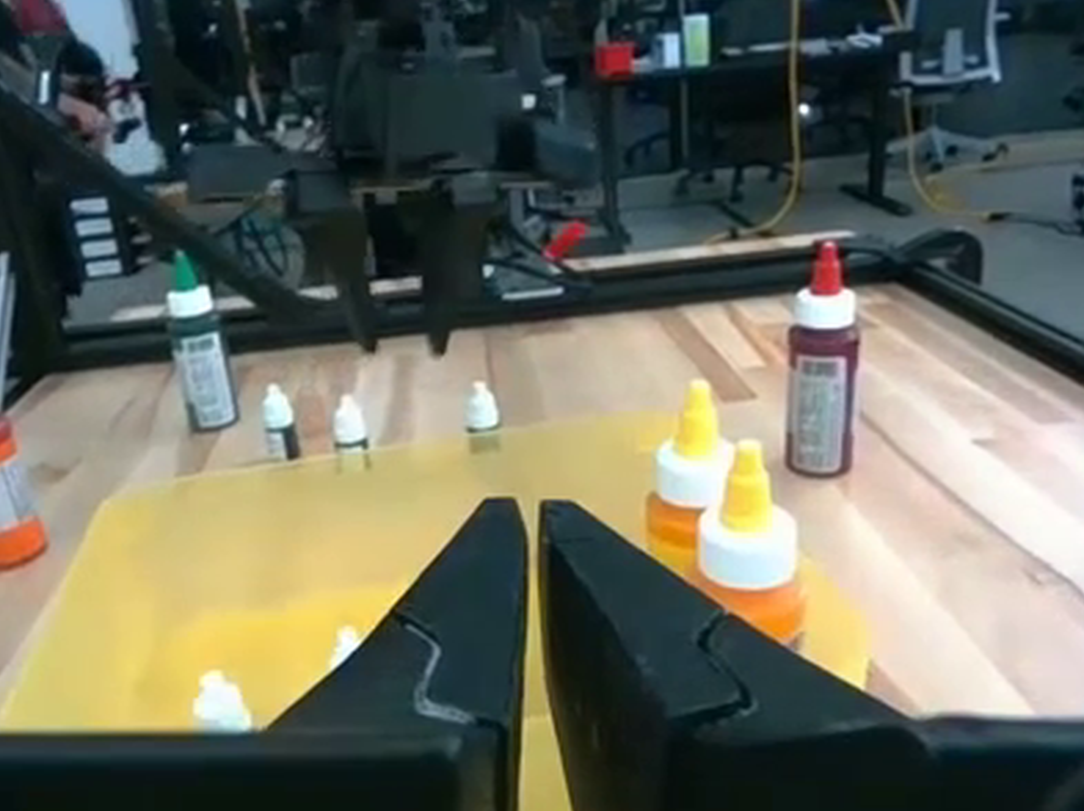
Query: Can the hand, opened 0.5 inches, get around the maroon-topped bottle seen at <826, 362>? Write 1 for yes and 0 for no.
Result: 0
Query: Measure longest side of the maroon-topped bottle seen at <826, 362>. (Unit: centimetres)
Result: 12.0
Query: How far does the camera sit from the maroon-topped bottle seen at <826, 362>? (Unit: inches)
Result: 17.6
